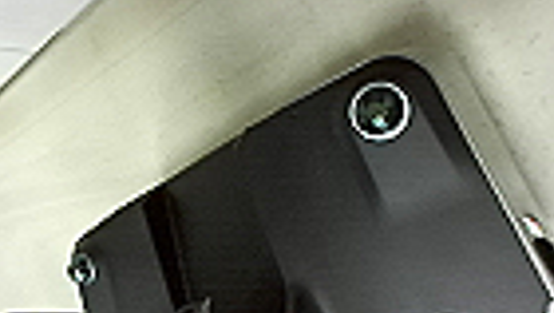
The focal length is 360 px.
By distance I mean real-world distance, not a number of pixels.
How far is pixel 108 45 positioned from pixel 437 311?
897mm

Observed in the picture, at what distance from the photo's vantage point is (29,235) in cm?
117.5

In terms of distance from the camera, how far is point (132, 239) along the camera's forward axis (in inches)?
20.78

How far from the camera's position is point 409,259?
327 millimetres

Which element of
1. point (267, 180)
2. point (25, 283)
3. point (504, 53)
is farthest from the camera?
point (25, 283)

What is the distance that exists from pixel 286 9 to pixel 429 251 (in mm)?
509

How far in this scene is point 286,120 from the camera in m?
0.383

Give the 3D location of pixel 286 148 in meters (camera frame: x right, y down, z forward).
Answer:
(0.010, -0.008, 0.384)

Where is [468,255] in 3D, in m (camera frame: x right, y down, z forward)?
(0.162, 0.084, 0.304)

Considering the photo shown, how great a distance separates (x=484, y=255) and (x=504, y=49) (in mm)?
354

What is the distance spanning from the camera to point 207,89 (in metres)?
0.760

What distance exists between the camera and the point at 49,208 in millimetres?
1097

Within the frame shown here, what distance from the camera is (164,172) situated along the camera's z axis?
33.29 inches

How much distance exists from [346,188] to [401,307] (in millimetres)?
121

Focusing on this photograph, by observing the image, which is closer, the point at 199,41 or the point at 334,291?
the point at 334,291

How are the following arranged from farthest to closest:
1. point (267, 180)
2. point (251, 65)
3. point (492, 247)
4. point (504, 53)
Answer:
1. point (251, 65)
2. point (504, 53)
3. point (267, 180)
4. point (492, 247)

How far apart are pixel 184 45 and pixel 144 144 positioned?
10.21 inches

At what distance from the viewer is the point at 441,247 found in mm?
315

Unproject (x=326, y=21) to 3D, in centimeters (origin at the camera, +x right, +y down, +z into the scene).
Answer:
(8.6, -23.5, 63.3)

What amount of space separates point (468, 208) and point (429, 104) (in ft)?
0.306

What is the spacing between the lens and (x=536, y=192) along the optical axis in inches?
20.30

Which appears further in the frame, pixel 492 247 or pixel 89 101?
pixel 89 101

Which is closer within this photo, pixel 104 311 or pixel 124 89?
pixel 104 311
